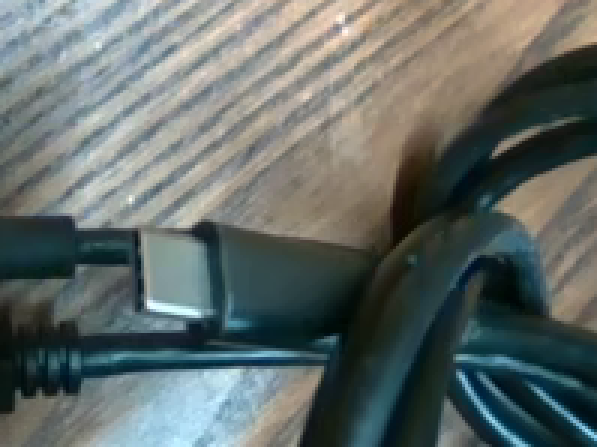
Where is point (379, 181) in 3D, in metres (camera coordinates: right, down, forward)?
(0.010, -0.006, 0.134)

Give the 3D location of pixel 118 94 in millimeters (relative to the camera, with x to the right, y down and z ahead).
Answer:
(-22, -15, 116)

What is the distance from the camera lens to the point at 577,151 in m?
0.131

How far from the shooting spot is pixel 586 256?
0.498 ft

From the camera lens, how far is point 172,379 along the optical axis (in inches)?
4.86

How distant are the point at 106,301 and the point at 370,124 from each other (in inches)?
1.68

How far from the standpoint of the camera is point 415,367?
9.1cm

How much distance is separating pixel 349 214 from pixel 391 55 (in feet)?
0.071

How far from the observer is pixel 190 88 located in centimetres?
12.0

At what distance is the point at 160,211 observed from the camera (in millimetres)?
120

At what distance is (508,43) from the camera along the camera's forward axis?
141mm

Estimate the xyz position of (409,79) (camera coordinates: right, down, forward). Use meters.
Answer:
(0.014, -0.019, 0.134)

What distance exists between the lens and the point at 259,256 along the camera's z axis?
0.345 ft

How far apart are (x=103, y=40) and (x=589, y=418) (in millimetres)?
78

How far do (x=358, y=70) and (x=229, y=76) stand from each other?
0.018m

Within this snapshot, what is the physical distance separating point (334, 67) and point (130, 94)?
0.028 m

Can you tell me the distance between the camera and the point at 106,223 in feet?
0.384
